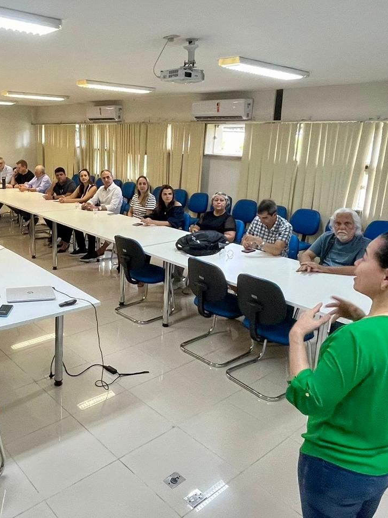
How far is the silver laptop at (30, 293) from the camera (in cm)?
272.3
